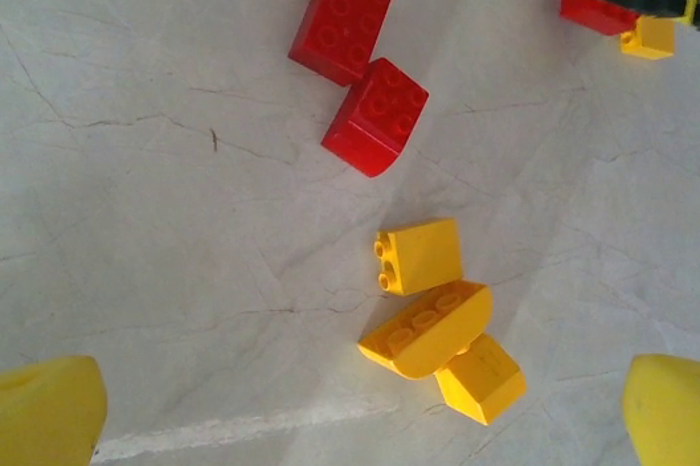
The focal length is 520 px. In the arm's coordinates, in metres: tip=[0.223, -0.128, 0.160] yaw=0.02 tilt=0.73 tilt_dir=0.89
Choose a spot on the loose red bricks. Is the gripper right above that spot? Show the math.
Loose red bricks: at (353, 19)
Spot straight below the gripper: (188, 294)
Gap right in the picture: about 0.065 m
Gap up in the picture: about 0.122 m
Picture right, in the arm's axes = (cos(yaw), sin(yaw)) = (cos(0.02), sin(0.02)) = (1.000, 0.020)
Picture up, in the arm's axes = (-sin(yaw), cos(yaw)) = (-0.020, 1.000)
Move = gap right * picture right + gap up * picture up = 0.065 * (1.000, 0.020) + 0.122 * (-0.020, 1.000) = (0.063, 0.123) m
Goal = tip + move = (0.223, -0.128) + (0.063, 0.123) = (0.286, -0.005) m
Distance to move = sqrt(0.063^2 + 0.123^2) = 0.138 m
Lined up (within 0.02 m)? 0.138 >= 0.02, so no
